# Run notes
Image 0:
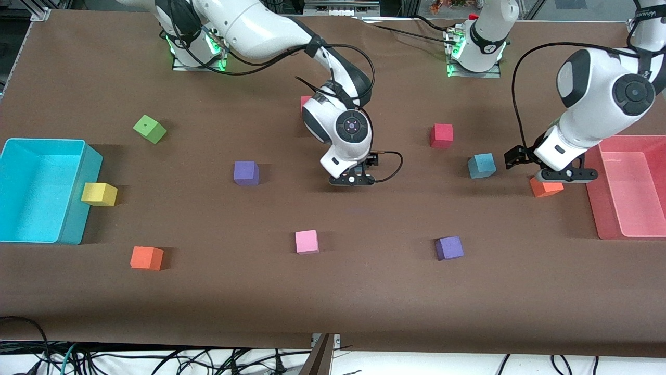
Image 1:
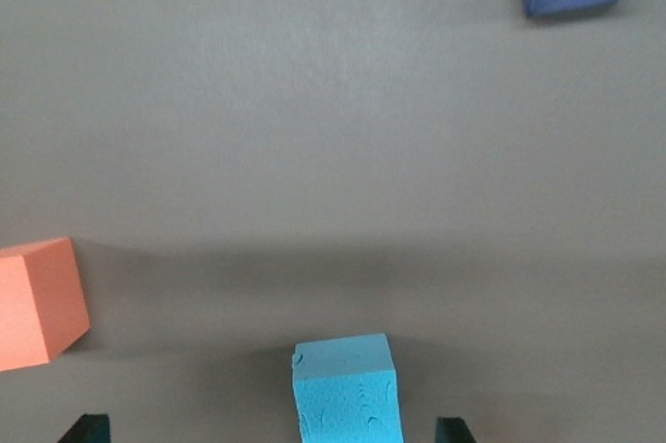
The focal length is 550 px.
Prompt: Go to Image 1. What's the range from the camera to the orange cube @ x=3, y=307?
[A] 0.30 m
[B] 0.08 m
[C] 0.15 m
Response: [A]

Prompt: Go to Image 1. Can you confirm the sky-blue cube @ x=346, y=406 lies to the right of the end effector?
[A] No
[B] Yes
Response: [B]

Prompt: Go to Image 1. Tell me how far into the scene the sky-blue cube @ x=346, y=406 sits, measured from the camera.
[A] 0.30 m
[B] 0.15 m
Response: [A]

